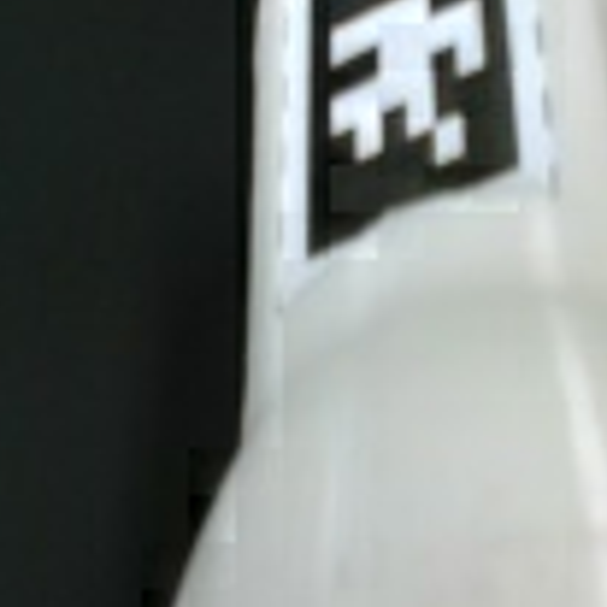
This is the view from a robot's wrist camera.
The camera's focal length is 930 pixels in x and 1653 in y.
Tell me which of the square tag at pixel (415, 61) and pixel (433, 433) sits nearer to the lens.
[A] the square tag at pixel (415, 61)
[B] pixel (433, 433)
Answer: [B] pixel (433, 433)
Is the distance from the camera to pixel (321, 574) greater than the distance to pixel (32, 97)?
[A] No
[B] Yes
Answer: [A] No
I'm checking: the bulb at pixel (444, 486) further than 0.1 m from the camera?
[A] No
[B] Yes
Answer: [A] No
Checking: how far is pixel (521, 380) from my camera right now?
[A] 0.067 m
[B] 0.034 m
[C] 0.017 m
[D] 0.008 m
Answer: [A] 0.067 m
